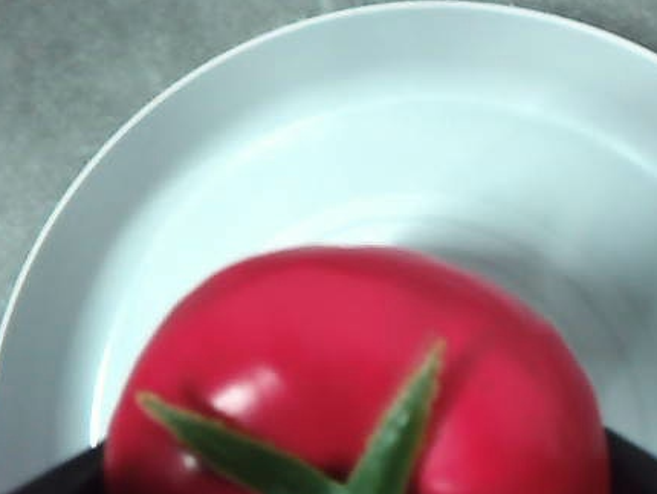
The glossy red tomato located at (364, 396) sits 9 centimeters from the camera.
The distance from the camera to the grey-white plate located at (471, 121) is 15 centimeters.
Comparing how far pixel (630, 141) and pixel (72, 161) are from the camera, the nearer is pixel (630, 141).
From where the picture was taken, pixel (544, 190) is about 15 centimeters away.
